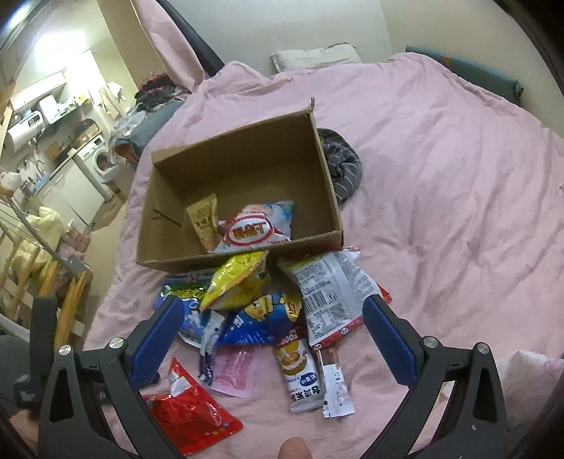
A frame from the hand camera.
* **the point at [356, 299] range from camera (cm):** 20.4
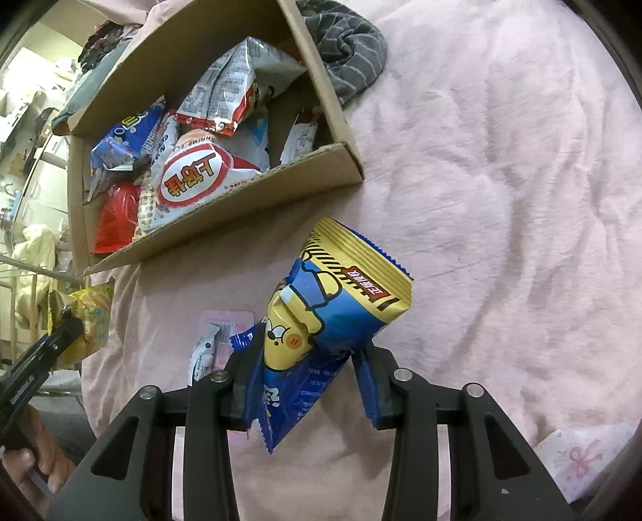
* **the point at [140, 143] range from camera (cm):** 18.6
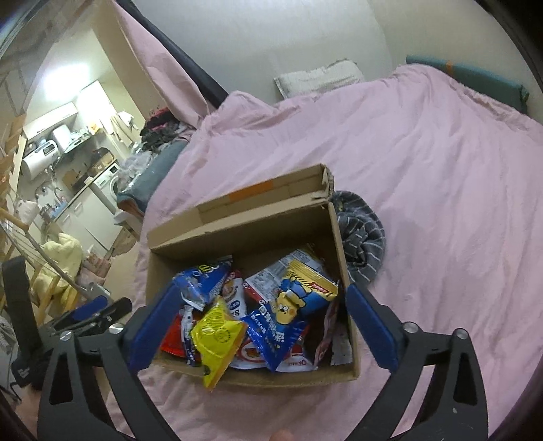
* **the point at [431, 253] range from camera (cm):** 23.4
